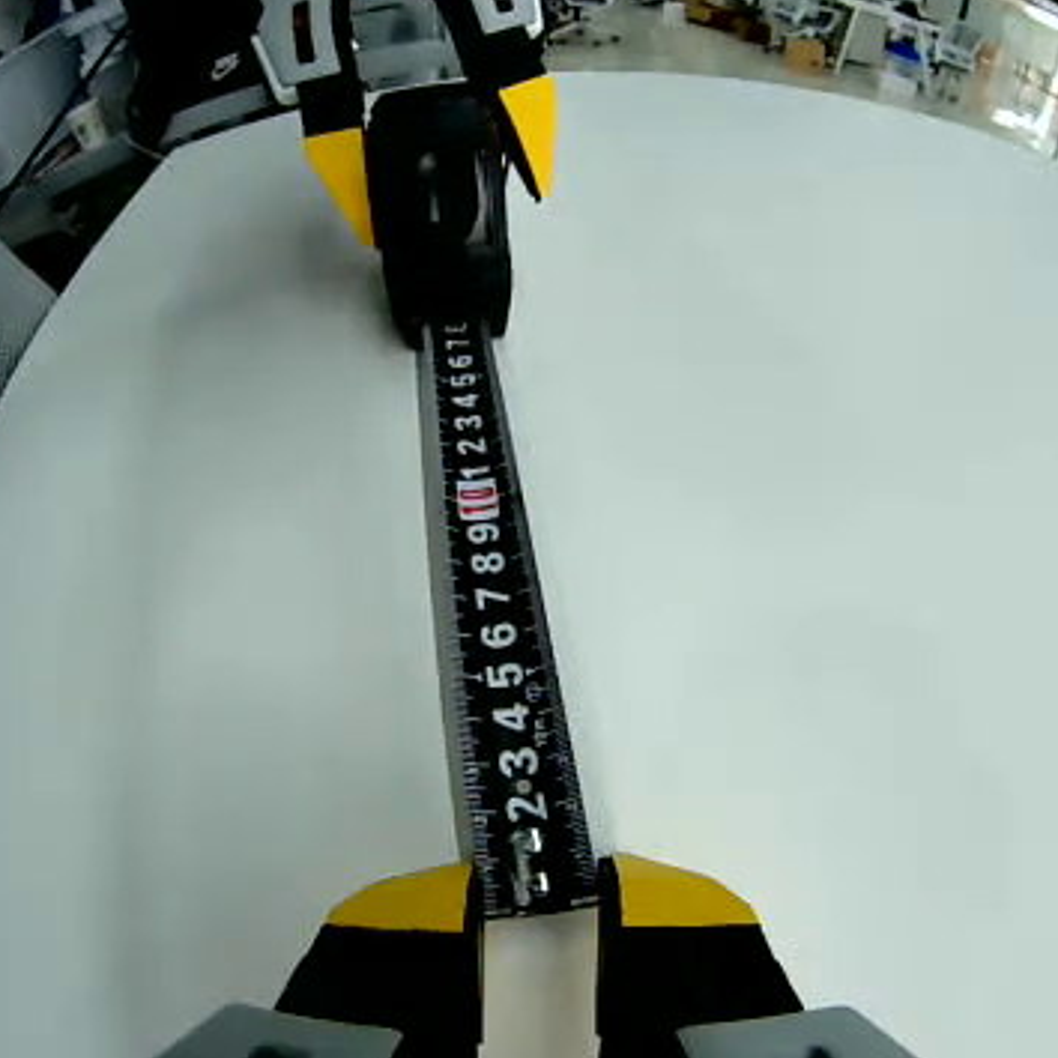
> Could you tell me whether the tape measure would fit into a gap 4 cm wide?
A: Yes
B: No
A
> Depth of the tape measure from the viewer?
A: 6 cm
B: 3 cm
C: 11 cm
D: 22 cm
C
